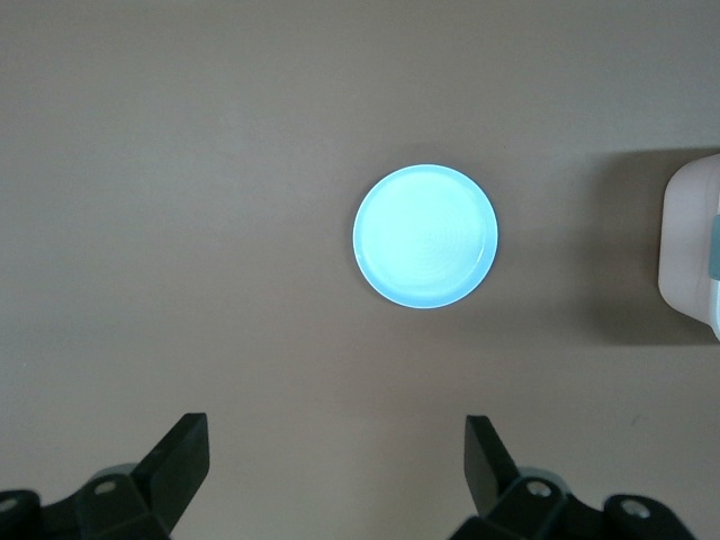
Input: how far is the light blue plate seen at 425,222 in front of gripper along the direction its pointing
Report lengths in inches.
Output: 16.4in
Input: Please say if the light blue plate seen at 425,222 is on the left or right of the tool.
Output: Right
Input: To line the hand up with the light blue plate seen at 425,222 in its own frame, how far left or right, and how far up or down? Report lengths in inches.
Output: Right by 3.6in; up by 3.7in
